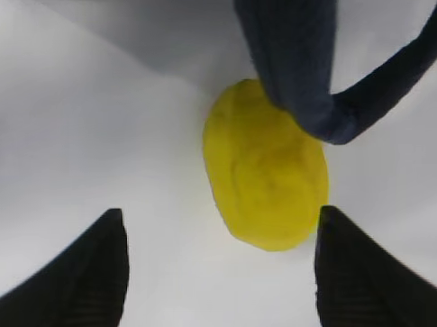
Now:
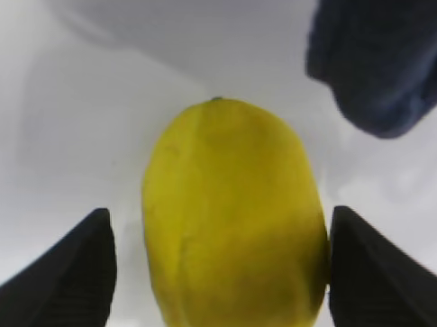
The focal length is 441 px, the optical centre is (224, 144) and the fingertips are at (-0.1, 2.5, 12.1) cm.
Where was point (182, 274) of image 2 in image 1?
[233, 184]
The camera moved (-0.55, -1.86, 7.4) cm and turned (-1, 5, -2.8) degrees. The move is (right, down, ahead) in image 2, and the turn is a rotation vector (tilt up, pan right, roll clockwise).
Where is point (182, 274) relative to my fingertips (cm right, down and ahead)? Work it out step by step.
Same point in image 1: (233, 184)
Lens distortion: small
Corrected for the turn = (233, 184) rotated by (1, -5, 2.8) degrees = (193, 176)
Parallax in y = 176 - 274 = -98 px
Pixels from centre = 176 - 144 = 32 px
Depth = (focal length × move down - pixels from centre × move ahead) / parallax = (441 × (-1.86) - 32 × 7.4) / (-98) = (-820.26 - 236.8) / (-98) = -1057.06 / (-98) = 10.8 cm
Right of the camera = (x - centre x) × depth / focal length = (182 - 224) × 10.8 / 441 = -1.0 cm
Down from the camera = (y - centre y) × depth / focal length = (274 - 144) × 10.8 / 441 = 3.2 cm
From the fingertips = (right, down, depth) - fingertips = (-1.0, 3.2, 10.8) - (-0.1, 2.5, 12.1) = (-0.9, 0.7, -1.3) cm
Between the fingers? yes
